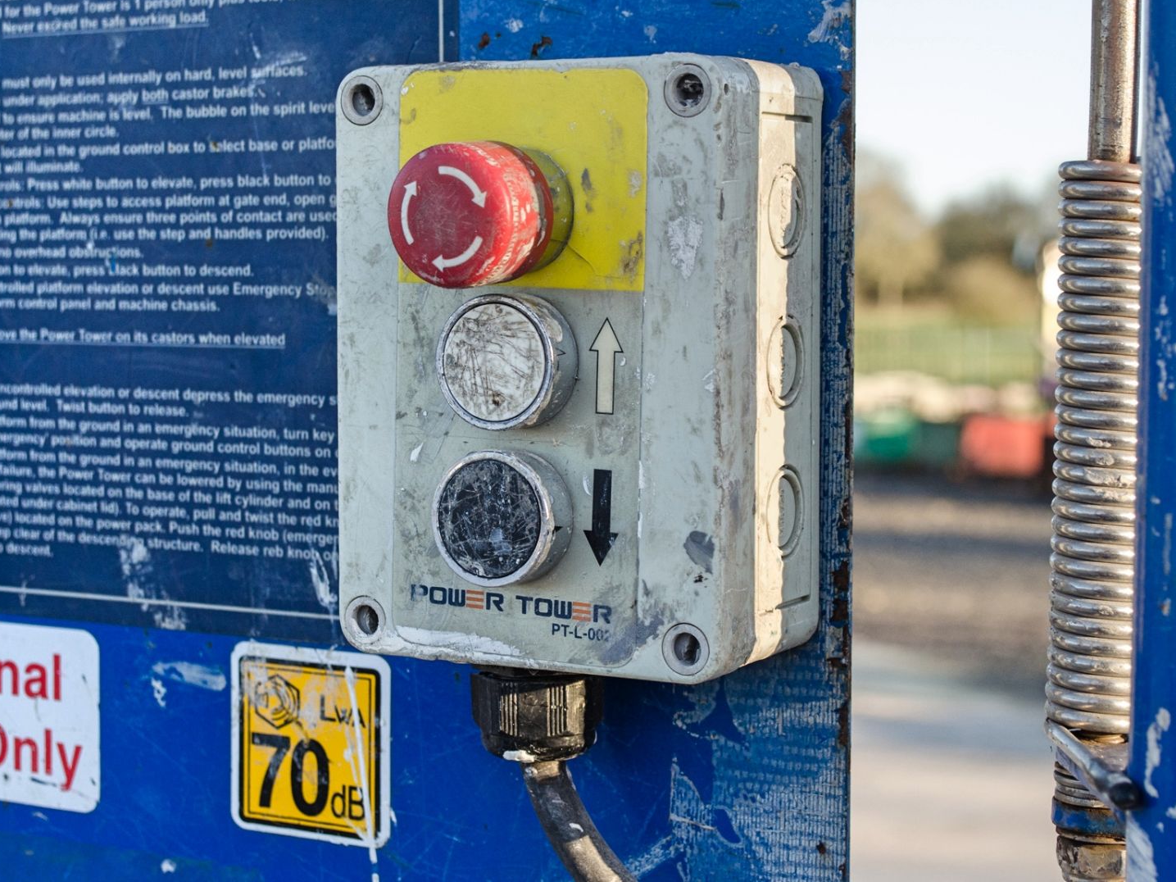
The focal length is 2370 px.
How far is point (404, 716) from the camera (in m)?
0.74
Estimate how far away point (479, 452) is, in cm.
65.0
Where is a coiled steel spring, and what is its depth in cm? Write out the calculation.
Location: (1094, 457)
Edges: (1085, 802), (1104, 165)
Apparent size = sqrt((1104 - 1085)^2 + (802 - 165)^2) = 637 px
Actual size: about 16.5 cm
Depth = focal length * actual size / apparent size = 2370 * 16.5 / 637 = 61.4 cm
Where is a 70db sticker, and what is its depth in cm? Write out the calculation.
Location: (312, 744)
Edges: (288, 646), (334, 842)
Apparent size = sqrt((334 - 288)^2 + (842 - 646)^2) = 201 px
Actual size: about 6.4 cm
Depth = focal length * actual size / apparent size = 2370 * 6.4 / 201 = 75.5 cm
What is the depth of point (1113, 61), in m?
0.62
